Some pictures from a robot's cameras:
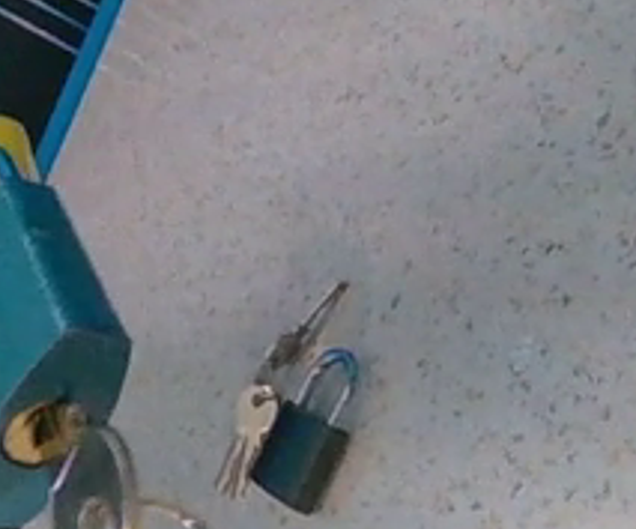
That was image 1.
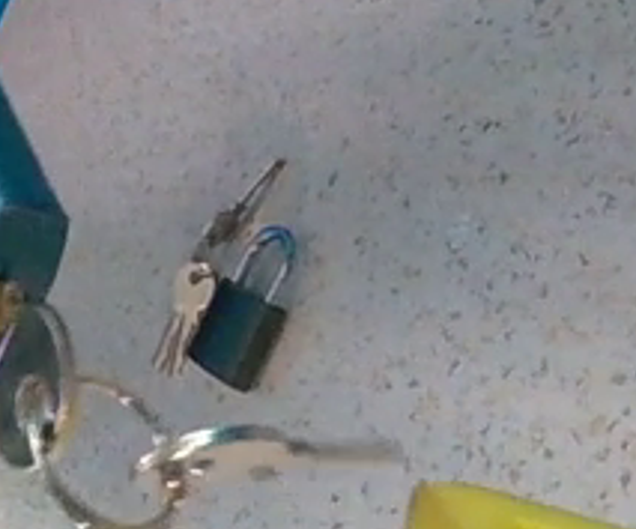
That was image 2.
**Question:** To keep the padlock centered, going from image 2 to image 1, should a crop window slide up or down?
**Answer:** down

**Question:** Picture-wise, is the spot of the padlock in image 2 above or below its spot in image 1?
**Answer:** above

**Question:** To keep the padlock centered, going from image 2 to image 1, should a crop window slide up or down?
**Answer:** down

